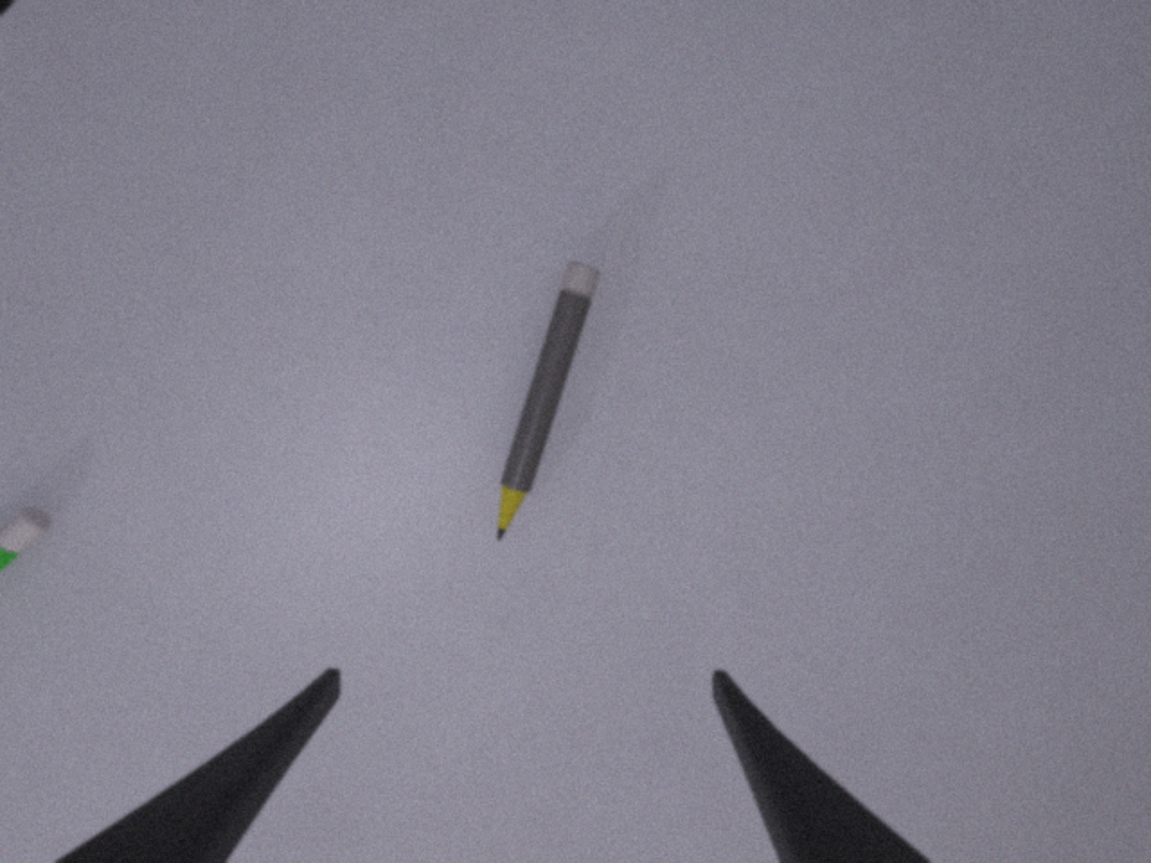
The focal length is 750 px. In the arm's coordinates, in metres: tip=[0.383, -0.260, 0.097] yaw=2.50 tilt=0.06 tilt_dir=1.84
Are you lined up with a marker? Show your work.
Marker: at (545, 389)
Spot straight below the gripper: (532, 534)
Offset right in the picture ≈ 0.005 m
Offset up in the picture ≈ 0.054 m
Picture right, in the arm's axes = (cos(yaw), sin(yaw)) = (cos(2.50), sin(2.50)) = (-0.801, 0.598)
Picture up, in the arm's axes = (-sin(yaw), cos(yaw)) = (-0.598, -0.801)
Move = offset right * picture right + offset up * picture up = 0.005 * (-0.801, 0.598) + 0.054 * (-0.598, -0.801) = (-0.036, -0.040) m
Target = tip + move = (0.383, -0.260) + (-0.036, -0.040) = (0.347, -0.300) m
Length of the move = sqrt((-0.036)^2 + (-0.040)^2) = 0.054 m
Lined up (within 0.02 m)? 0.054 >= 0.02, so no
